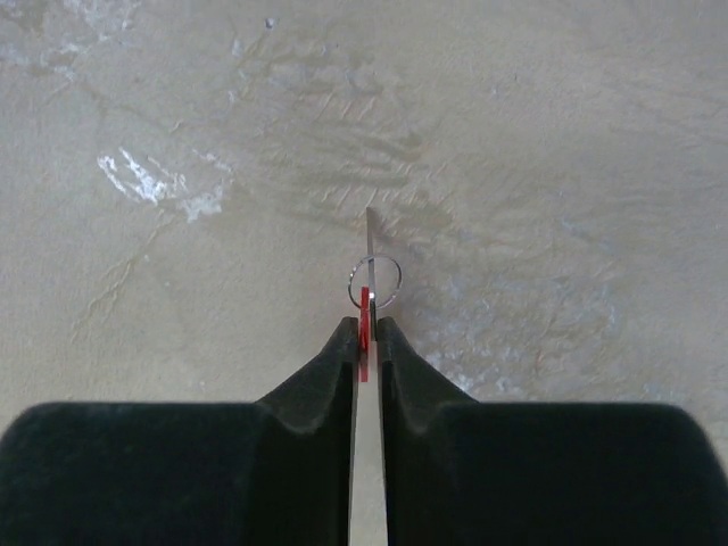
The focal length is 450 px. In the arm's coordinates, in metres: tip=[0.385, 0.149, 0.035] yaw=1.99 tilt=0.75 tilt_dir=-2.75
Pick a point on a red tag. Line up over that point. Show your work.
Red tag: at (365, 311)
Going straight down, the gripper lands at: (367, 319)
Error right in the picture ~ -0.001 m
Error up in the picture ~ 0.004 m
Picture right, in the arm's axes = (cos(yaw), sin(yaw)) = (cos(1.99), sin(1.99)) = (-0.407, 0.913)
Picture up, in the arm's axes = (-sin(yaw), cos(yaw)) = (-0.913, -0.407)
Move = error right * picture right + error up * picture up = -0.001 * (-0.407, 0.913) + 0.004 * (-0.913, -0.407) = (-0.003, -0.003) m
Target = tip + move = (0.385, 0.149) + (-0.003, -0.003) = (0.382, 0.146) m
Length of the move = sqrt((-0.003)**2 + (-0.003)**2) = 0.004 m
Lined up before moving (within 0.02 m)? 0.004 < 0.02, so yes
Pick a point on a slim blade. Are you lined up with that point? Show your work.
Slim blade: at (370, 236)
Going straight down, the gripper lands at: (367, 319)
Error right in the picture ~ 0.001 m
Error up in the picture ~ 0.029 m
Picture right, in the arm's axes = (cos(yaw), sin(yaw)) = (cos(1.99), sin(1.99)) = (-0.407, 0.913)
Picture up, in the arm's axes = (-sin(yaw), cos(yaw)) = (-0.913, -0.407)
Move = error right * picture right + error up * picture up = 0.001 * (-0.407, 0.913) + 0.029 * (-0.913, -0.407) = (-0.027, -0.011) m
Target = tip + move = (0.385, 0.149) + (-0.027, -0.011) = (0.358, 0.138) m
Length of the move = sqrt((-0.027)**2 + (-0.011)**2) = 0.029 m
Lined up (within 0.02 m)? 0.029 >= 0.02, so no
